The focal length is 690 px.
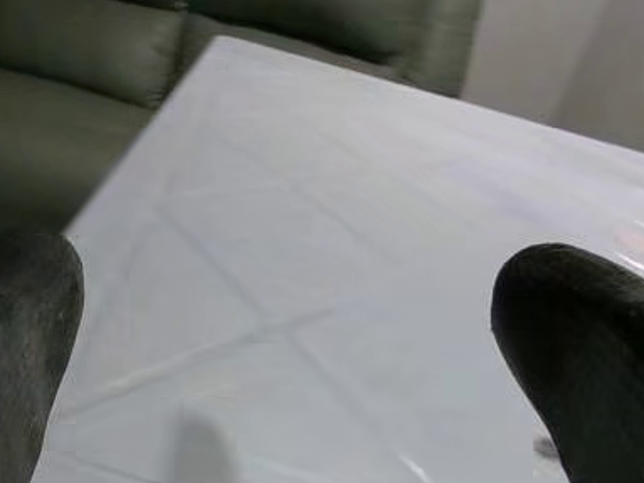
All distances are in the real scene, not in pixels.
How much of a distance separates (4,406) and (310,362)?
199mm

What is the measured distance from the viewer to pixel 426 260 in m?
0.396

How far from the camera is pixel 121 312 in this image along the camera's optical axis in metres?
0.249

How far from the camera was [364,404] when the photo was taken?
0.253m

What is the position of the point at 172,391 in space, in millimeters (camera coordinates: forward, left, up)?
(221, 48, -49)

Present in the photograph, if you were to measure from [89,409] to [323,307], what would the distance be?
130 millimetres

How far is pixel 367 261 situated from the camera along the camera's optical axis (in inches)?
14.43

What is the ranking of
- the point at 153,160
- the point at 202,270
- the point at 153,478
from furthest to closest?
the point at 153,160, the point at 202,270, the point at 153,478

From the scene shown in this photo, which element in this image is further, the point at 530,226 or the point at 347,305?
the point at 530,226

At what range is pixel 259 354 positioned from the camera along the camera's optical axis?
0.258 m

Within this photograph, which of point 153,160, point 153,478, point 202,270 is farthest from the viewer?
point 153,160

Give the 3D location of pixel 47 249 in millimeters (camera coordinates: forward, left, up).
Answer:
(89, 37, -1)

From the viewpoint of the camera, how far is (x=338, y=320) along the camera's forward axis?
30.1 centimetres

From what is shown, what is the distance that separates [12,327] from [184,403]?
0.154 m

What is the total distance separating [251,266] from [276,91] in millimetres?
369

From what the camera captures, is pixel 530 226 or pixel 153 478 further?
pixel 530 226

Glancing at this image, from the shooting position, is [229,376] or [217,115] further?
[217,115]

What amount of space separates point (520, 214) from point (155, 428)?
39.1cm

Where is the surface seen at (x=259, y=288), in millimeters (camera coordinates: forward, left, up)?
(302, 27, -21)

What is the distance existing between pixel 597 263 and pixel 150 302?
20.1 centimetres

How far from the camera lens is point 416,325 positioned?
321 mm

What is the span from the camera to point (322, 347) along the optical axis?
10.89 inches

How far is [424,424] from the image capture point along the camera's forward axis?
10.06 inches
